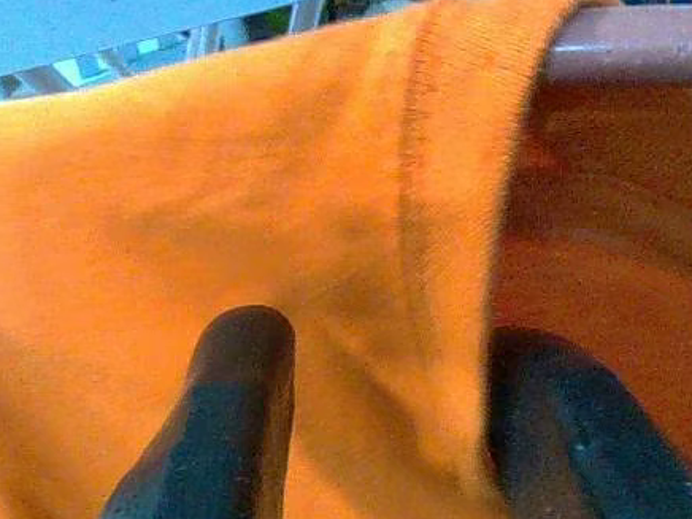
Measured from the camera, the surface at (x=510, y=424) is 3.3 inches away.
The distance between the lens and the surface at (x=313, y=154) is 3.3 inches.
Comparing how far the surface at (x=215, y=311) and the surface at (x=407, y=211) are from the camera, the nearer is the surface at (x=407, y=211).
distance from the surface at (x=322, y=375) to the surface at (x=311, y=111) is roughly 1.6 inches
From where the picture was taken, the surface at (x=311, y=111) is about 3.2 inches away.
The surface at (x=322, y=375) is at a depth of 4.0 inches.
